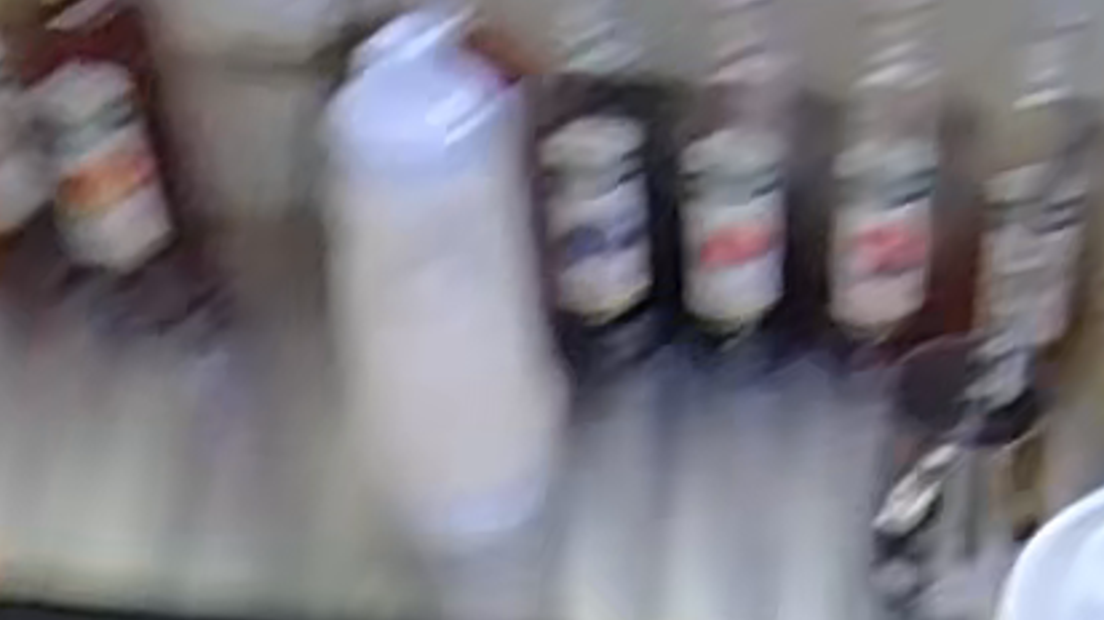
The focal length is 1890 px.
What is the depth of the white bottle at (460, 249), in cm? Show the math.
Edges: (398, 17), (477, 543)
Actual size ≈ 24.7 cm
Apparent size = sqrt((477 - 398)^2 + (543 - 17)^2) = 532 px
Depth = focal length * actual size / apparent size = 1890 * 24.7 / 532 = 87.8 cm
